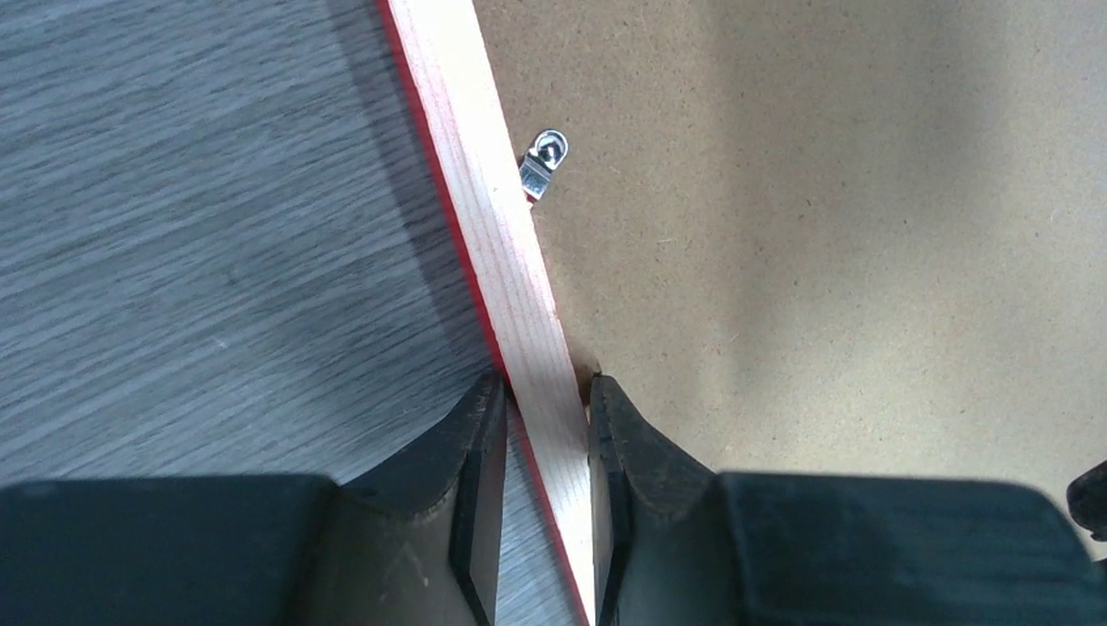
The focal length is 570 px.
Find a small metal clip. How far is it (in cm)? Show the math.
Position in the image: (547, 150)
Edge pixels: (524, 191), (558, 132)
Span in the image = sqrt((558 - 524)^2 + (191 - 132)^2) = 68 px
Physical span: about 1.6 cm
Distance from the camera = focal length * physical span / span in the image = 570 * 1.6 / 68 = 13.4 cm
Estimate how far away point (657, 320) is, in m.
0.15
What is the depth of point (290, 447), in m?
0.14
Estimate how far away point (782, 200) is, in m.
0.15
